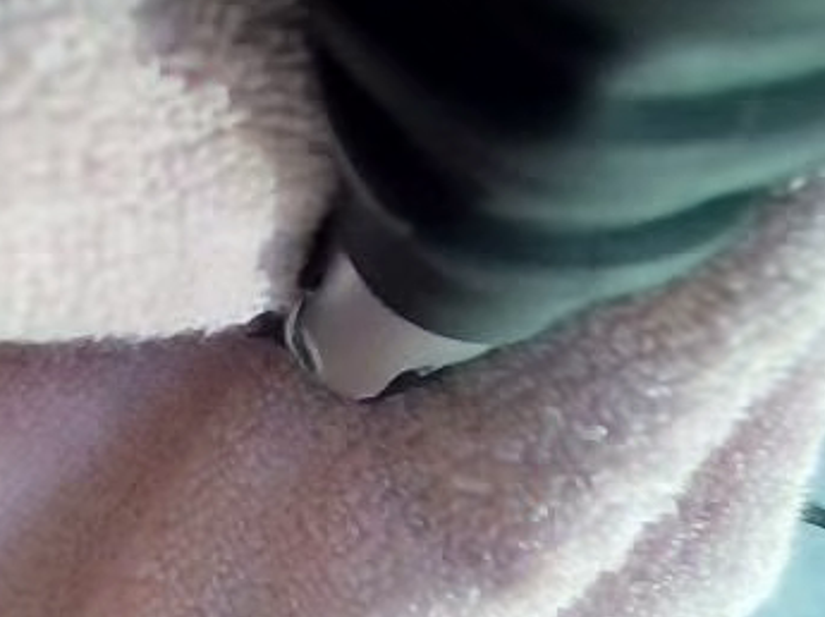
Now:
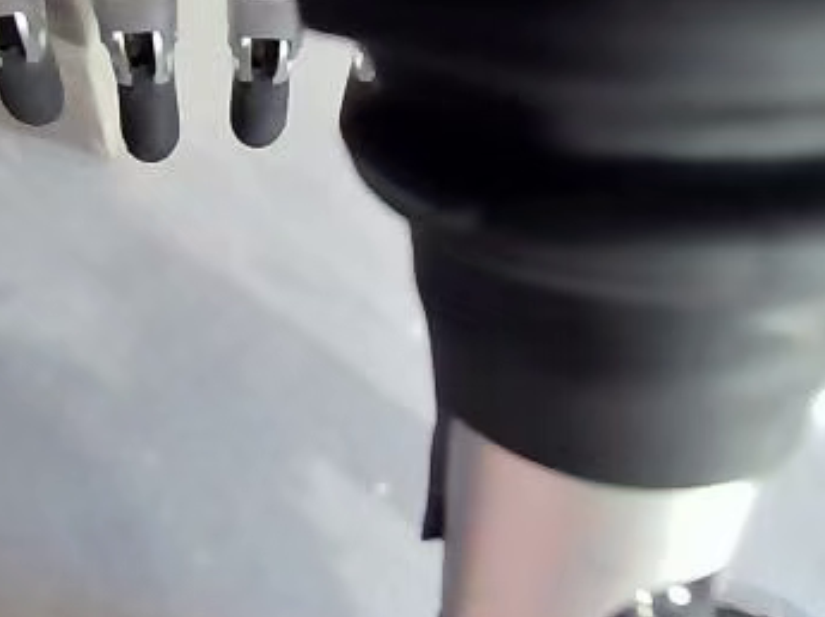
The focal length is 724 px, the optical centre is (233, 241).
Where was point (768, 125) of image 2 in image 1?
moved
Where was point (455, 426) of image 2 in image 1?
on the gripper
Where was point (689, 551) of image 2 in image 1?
moved
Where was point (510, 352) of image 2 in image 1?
on the gripper
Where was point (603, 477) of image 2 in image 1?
on the gripper
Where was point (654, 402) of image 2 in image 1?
on the gripper
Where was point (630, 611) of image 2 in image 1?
on the gripper
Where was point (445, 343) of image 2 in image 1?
on the gripper
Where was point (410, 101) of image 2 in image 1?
on the gripper
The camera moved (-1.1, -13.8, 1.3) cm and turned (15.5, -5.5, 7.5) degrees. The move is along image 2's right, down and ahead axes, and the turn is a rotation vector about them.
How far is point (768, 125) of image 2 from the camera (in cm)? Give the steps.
In image 1: it moved, so can't triangulate
Depth by eye: about 5.4 cm
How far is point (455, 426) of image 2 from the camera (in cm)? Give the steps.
In image 1: it moves with the camera, so can't triangulate
Depth by eye: about 8.1 cm
